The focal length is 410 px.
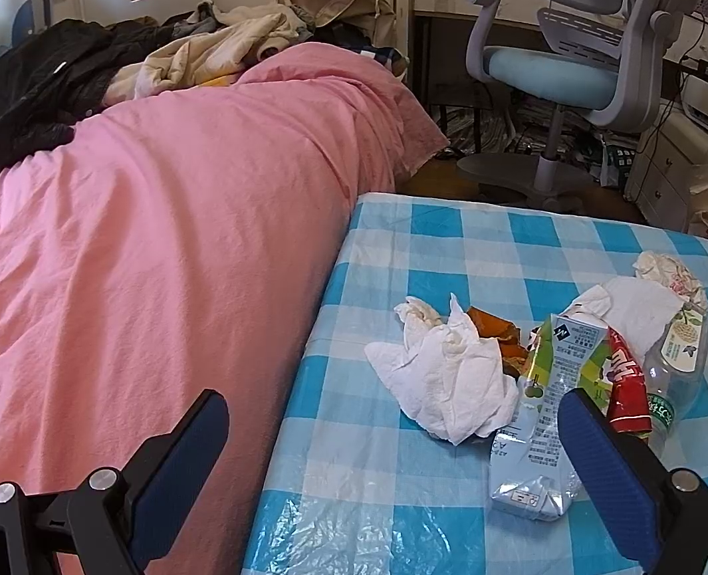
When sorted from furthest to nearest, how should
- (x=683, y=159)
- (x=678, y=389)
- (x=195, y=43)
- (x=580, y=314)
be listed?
(x=683, y=159) > (x=195, y=43) > (x=580, y=314) > (x=678, y=389)

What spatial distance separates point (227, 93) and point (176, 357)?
480 mm

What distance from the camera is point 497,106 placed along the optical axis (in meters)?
1.44

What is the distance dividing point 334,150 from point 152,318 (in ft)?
1.04

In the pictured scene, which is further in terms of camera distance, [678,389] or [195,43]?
[195,43]

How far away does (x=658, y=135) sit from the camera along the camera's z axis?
991 mm

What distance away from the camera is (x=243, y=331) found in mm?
289

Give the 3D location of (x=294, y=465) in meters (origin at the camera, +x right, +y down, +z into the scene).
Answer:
(-0.040, 0.113, 0.243)

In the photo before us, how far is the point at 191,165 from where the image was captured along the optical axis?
44.1 centimetres

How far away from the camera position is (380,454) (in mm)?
249

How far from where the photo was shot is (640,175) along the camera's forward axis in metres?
1.13

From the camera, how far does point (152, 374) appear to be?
0.24 m

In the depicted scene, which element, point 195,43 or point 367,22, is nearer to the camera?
point 195,43

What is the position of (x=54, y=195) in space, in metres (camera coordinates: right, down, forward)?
(-0.402, -0.117, 0.427)

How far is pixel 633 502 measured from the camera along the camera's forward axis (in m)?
0.06

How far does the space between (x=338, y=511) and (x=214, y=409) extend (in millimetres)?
156

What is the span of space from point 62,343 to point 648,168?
1.52m
